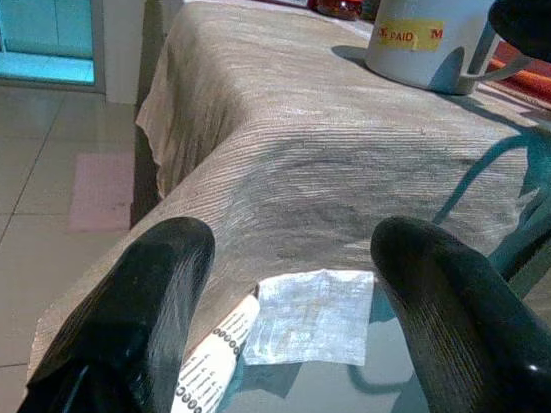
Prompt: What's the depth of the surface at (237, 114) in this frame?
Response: 18.8 centimetres

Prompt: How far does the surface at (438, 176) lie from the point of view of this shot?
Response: 20.9 centimetres

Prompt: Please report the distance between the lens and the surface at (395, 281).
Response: 9.6 centimetres

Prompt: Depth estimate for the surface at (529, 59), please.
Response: 22.8 centimetres

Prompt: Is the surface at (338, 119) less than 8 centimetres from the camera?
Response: no

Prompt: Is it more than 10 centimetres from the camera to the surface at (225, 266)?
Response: yes

